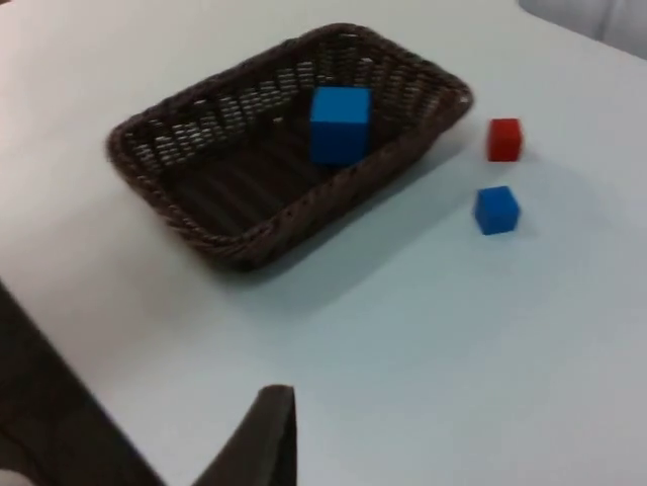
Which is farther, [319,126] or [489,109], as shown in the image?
[489,109]

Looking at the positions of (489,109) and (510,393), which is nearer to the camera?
(510,393)

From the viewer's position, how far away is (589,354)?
448 mm

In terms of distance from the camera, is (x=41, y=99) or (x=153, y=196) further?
(x=41, y=99)

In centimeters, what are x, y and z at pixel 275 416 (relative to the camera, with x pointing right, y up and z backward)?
(-0.8, -2.6, -10.1)

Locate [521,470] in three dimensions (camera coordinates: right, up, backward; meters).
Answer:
(0.125, -0.132, -0.392)

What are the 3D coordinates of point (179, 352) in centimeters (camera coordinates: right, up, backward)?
(-10.6, -6.8, -45.6)

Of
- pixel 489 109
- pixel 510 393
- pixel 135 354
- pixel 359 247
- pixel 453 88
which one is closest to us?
pixel 510 393

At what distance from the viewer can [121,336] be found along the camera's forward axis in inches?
18.39

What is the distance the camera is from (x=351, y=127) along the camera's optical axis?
54.0 cm

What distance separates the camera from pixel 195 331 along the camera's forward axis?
18.44 inches

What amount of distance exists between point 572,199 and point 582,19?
1.101ft

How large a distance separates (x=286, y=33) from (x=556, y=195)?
1.298 feet

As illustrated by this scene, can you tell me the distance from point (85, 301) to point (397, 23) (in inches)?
20.48

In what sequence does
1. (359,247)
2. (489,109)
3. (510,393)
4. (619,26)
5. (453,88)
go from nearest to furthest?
1. (510,393)
2. (359,247)
3. (453,88)
4. (489,109)
5. (619,26)

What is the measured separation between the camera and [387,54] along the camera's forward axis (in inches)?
24.06

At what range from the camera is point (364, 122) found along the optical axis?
536 mm

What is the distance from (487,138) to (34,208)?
0.428 meters

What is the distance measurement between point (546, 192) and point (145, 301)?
0.365m

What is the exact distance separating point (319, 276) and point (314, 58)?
0.846 feet

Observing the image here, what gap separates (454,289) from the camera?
0.491 m

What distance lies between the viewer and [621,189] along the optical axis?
0.566 m

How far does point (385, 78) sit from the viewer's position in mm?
621
